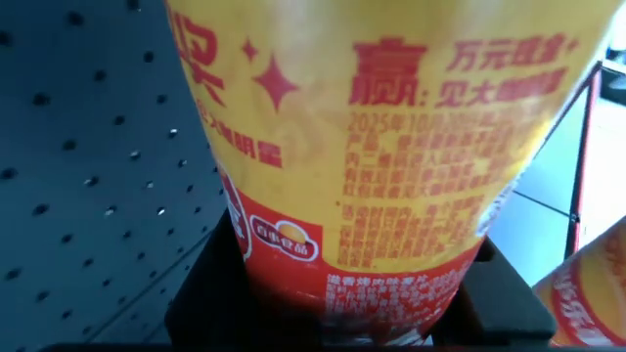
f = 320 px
Q: How far apart are point (581, 191) and point (568, 141) in real space, point to point (centimeters)?
A: around 11.2 cm
Q: For this image, determine the depth of point (548, 171). In centimeters, please.
A: around 43.9 cm
Q: Distance between point (573, 153) and point (573, 141) please
In centimeters, please.
A: around 3.5 cm
Q: depth of point (541, 182)
In centimeters, please.
A: around 42.0 cm
Q: From the camera, how far is point (573, 141) (centimeters)?
A: around 50.0 cm
Q: What's the z-distance of point (522, 242) from the camera (centimeters)?
A: around 34.5 cm
Q: How much farther from the viewer is point (568, 141) than point (581, 191) (centimeters)?
A: around 7.0 cm
